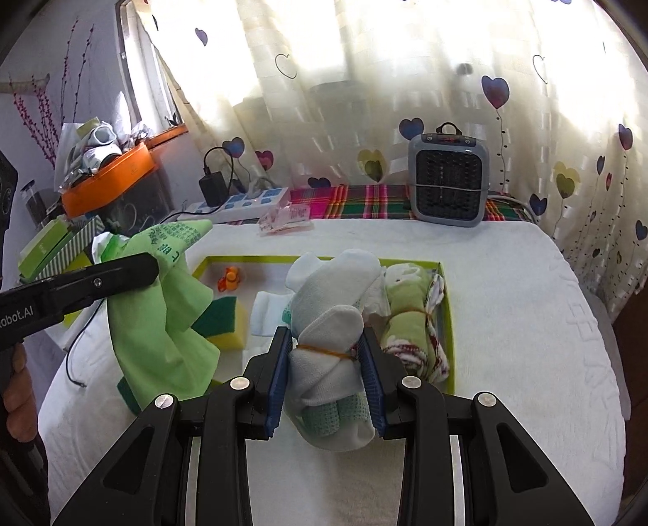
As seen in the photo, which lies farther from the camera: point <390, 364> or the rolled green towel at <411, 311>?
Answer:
The rolled green towel at <411, 311>.
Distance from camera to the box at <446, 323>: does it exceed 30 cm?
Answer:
No.
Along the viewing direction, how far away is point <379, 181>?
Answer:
Roughly 48.6 cm.
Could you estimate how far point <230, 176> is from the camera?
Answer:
Roughly 52.8 cm.
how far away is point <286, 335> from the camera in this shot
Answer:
Roughly 11.0 cm.
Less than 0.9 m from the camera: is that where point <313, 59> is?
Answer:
Yes.
